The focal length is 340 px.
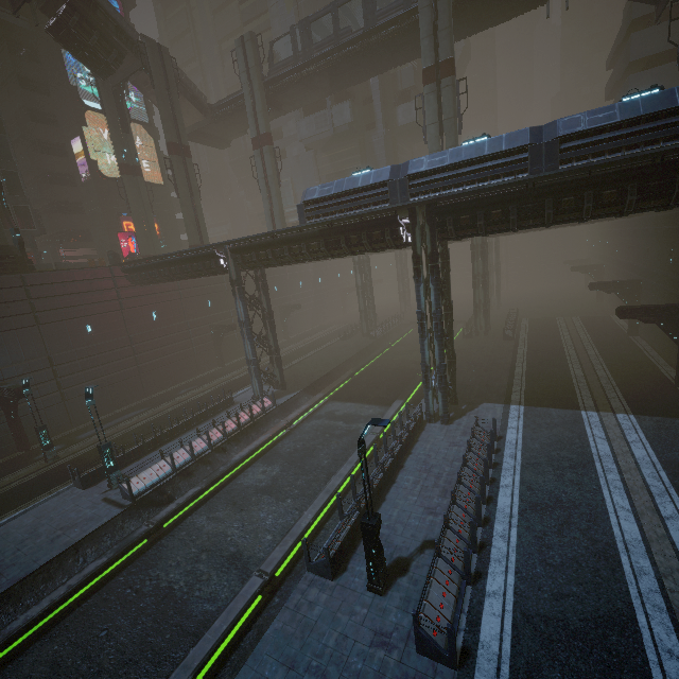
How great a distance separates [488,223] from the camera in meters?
15.6

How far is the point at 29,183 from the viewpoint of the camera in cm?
3844

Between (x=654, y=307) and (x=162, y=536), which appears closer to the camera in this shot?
(x=162, y=536)

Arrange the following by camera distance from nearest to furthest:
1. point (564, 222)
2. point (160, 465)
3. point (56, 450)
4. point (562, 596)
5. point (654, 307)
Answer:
point (562, 596), point (564, 222), point (160, 465), point (654, 307), point (56, 450)

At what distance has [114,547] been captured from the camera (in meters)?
14.1

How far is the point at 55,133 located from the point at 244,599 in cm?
4846

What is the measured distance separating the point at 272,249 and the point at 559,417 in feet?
63.5

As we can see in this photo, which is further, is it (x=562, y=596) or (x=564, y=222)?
(x=564, y=222)

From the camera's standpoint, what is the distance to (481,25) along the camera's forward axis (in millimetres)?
26688

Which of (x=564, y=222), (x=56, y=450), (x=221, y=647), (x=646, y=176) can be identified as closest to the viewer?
(x=221, y=647)

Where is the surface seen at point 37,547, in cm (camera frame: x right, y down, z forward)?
(-1259, 869, 1416)

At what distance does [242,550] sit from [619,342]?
3266cm

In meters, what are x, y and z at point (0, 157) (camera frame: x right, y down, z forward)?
(-30.17, -16.20, 30.22)

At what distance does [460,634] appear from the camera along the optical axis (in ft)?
29.0

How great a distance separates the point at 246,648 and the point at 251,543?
4294 millimetres

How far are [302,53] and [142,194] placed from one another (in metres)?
20.9

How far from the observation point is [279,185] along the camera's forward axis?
32438 millimetres

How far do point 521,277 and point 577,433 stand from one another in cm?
5789

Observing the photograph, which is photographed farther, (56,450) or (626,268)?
(626,268)

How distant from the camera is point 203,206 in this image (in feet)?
239

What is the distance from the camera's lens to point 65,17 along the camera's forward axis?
25797mm

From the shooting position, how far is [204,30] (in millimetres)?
61562

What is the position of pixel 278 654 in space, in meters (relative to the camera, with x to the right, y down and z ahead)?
(-1.62, 8.36, 9.02)
